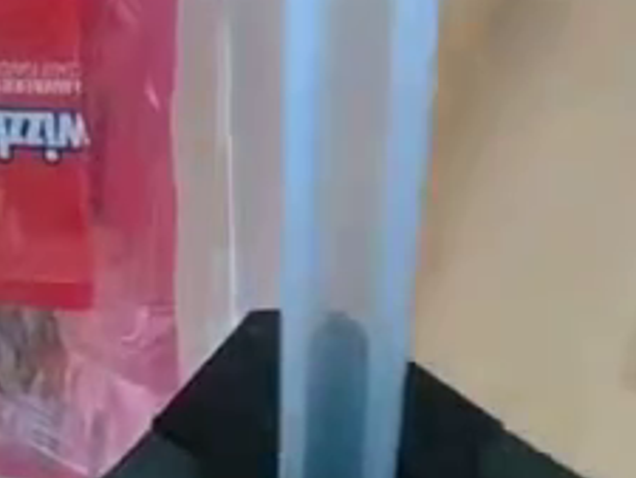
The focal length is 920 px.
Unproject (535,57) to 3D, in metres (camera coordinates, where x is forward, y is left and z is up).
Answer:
(0.250, -0.057, 0.049)

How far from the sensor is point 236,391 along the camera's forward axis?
81 millimetres

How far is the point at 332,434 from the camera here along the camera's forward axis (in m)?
0.089

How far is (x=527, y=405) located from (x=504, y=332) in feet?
0.080

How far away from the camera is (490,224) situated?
0.266 meters

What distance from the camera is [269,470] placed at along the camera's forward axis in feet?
0.224

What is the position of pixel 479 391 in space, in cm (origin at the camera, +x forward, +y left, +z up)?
(28.2, -4.7, -4.5)

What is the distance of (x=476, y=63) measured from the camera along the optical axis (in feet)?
0.827

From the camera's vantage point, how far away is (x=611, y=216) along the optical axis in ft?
0.857

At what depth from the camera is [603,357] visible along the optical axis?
274 mm

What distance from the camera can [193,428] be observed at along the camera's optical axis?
7.4 centimetres

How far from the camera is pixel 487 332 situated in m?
0.276

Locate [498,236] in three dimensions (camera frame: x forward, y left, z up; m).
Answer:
(0.266, -0.050, 0.001)
